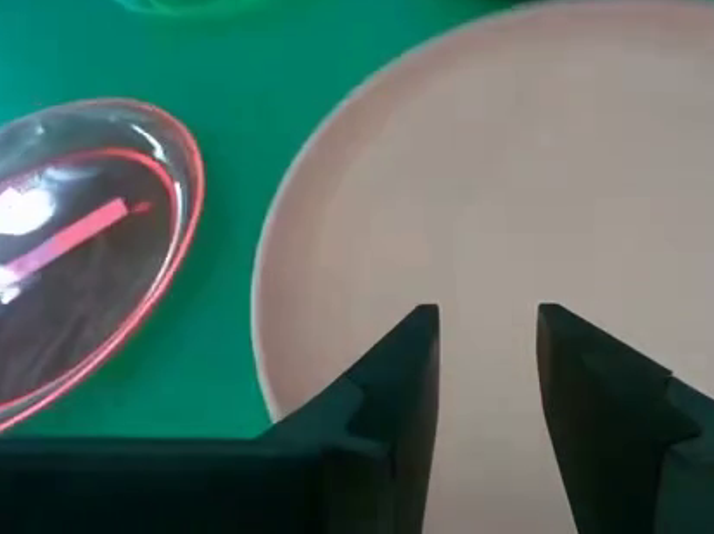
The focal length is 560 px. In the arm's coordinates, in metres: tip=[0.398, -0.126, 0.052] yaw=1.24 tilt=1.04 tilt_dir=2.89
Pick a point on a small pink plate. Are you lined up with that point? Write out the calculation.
Small pink plate: at (40, 265)
Spot straight below the gripper: (500, 424)
Gap right in the image ≈ -0.168 m
Gap up in the image ≈ 0.068 m
Image right, in the arm's axes = (cos(yaw), sin(yaw)) = (cos(1.24), sin(1.24)) = (0.325, 0.946)
Image up, in the arm's axes = (-sin(yaw), cos(yaw)) = (-0.946, 0.325)
Move = gap right * image right + gap up * image up = -0.168 * (0.325, 0.946) + 0.068 * (-0.946, 0.325) = (-0.119, -0.137) m
New position = tip + move = (0.398, -0.126) + (-0.119, -0.137) = (0.279, -0.263) m
Distance to move = sqrt((-0.119)^2 + (-0.137)^2) = 0.181 m
Lined up (within 0.02 m)? 0.181 >= 0.02, so no
